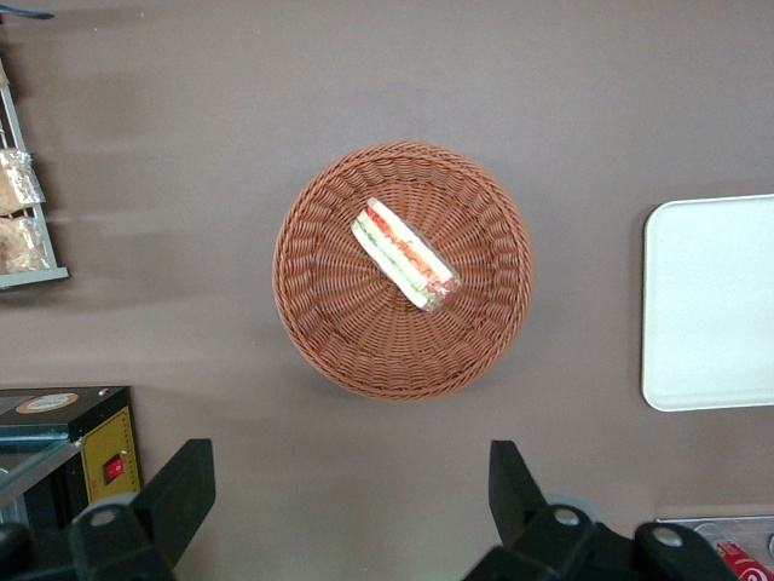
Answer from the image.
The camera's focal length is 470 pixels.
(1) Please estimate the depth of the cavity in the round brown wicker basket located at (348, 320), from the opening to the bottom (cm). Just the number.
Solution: 5
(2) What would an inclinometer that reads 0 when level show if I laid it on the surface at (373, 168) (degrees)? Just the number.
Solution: 62
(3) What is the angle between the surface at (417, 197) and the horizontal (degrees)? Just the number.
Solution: 3
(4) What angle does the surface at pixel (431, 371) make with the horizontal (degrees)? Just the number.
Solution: 57
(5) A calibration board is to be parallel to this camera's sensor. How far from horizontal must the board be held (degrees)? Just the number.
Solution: 9
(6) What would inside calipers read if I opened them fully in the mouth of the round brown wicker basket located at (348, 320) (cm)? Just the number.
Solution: 27
